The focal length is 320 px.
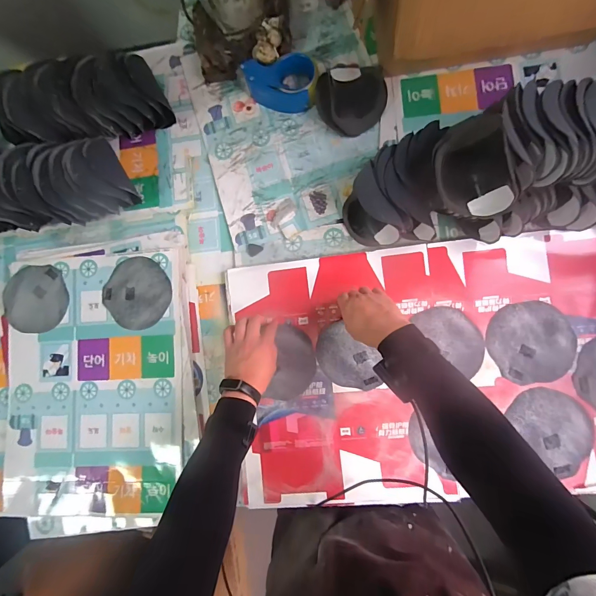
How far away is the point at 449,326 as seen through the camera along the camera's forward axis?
2.011 ft

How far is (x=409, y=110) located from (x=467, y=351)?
19.72 inches

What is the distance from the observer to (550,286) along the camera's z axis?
0.61 metres

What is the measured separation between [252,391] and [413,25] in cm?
65.8

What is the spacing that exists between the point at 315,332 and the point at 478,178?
1.228 feet

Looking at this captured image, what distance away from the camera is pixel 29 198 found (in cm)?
64.7

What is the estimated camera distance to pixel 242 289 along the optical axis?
2.155ft

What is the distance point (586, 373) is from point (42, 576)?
1.43m

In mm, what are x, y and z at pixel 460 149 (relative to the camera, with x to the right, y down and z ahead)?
(245, -224, 488)

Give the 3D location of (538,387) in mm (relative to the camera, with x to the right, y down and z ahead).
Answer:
(440, 164, 590)

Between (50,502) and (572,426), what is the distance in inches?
40.88

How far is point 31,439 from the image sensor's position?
2.300ft

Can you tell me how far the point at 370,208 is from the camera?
577mm

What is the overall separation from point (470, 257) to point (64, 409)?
0.89 meters

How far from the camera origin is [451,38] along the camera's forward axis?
539 millimetres

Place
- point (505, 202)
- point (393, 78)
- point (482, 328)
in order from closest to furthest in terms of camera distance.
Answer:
1. point (505, 202)
2. point (482, 328)
3. point (393, 78)

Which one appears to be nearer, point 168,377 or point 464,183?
point 464,183

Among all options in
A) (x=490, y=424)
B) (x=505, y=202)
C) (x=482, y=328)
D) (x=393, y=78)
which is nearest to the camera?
(x=490, y=424)

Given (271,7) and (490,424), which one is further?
(271,7)

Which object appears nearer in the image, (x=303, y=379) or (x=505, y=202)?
(x=505, y=202)

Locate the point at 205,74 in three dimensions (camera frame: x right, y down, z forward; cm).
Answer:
(-20.6, -49.7, 71.6)

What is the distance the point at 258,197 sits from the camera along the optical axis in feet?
2.26

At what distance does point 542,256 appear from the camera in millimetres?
618
